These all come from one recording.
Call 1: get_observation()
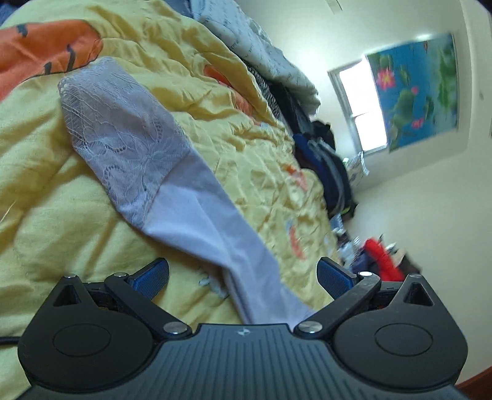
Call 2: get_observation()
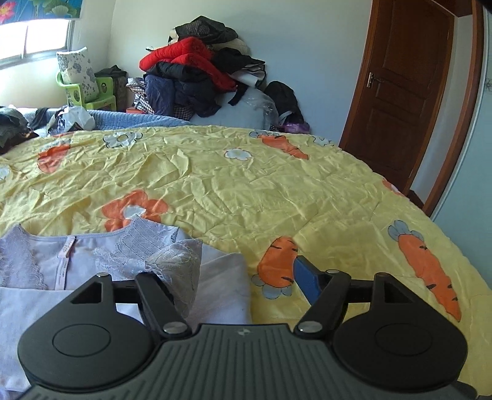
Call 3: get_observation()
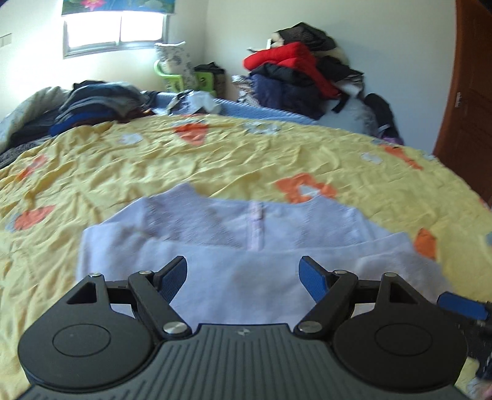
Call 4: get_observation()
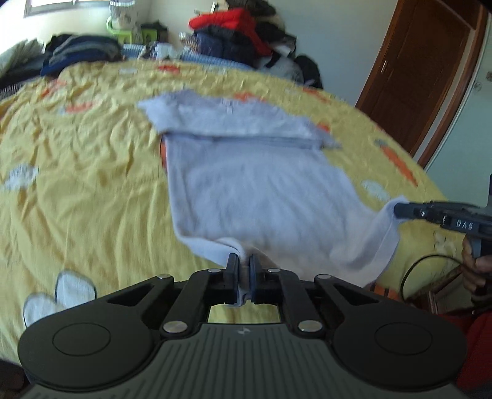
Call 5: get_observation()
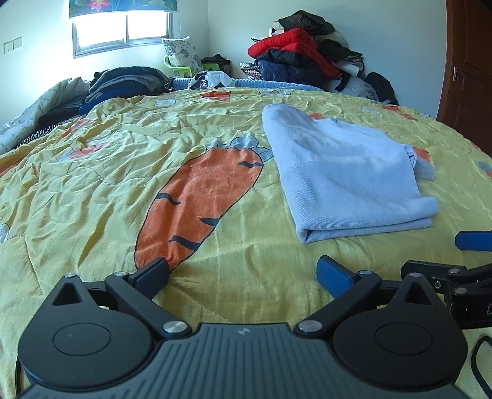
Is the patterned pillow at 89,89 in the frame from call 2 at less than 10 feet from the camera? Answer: Yes
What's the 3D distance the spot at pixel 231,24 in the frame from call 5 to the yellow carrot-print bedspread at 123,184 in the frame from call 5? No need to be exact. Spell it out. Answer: Nine feet
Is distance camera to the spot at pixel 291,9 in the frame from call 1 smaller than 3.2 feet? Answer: No
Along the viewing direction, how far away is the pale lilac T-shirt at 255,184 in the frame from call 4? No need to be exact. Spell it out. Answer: One foot
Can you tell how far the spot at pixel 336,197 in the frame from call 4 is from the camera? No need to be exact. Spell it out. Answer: One foot
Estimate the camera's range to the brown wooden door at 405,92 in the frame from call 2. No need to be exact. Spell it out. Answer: Five feet
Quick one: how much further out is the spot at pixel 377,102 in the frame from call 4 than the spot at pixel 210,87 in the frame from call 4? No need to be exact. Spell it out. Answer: Four feet
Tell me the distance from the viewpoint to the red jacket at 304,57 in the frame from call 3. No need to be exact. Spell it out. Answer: Four feet
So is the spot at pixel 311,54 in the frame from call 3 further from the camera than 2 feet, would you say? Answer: Yes
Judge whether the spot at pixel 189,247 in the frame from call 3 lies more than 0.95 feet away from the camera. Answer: No
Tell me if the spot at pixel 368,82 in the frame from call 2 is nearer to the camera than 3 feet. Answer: No
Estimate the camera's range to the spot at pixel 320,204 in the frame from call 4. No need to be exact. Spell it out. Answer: One foot
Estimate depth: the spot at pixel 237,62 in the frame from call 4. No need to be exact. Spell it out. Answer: Five feet
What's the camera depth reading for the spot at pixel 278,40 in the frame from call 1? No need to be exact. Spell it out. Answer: Five feet
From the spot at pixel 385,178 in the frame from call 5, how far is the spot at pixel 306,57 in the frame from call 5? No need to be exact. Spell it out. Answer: Five feet
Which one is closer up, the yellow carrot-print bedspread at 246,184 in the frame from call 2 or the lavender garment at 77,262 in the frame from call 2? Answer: The lavender garment
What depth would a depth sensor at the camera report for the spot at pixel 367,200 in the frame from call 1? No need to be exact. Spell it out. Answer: Nine feet
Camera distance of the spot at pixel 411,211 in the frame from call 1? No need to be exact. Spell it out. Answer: Seven feet
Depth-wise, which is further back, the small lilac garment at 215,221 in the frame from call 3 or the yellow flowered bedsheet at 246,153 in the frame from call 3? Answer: The yellow flowered bedsheet
